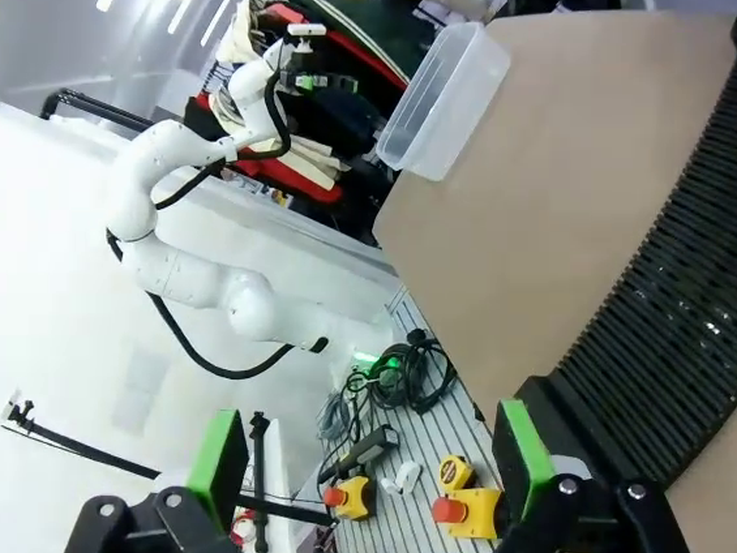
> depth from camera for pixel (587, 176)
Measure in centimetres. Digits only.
54.4
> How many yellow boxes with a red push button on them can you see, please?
Two boxes
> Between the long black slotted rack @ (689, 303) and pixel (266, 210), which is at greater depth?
pixel (266, 210)
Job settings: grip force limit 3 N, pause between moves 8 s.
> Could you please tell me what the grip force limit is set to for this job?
The grip force limit is set to 3 N.
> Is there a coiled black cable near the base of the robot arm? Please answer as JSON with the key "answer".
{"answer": "yes"}
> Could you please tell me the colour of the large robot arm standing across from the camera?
The large robot arm is white.
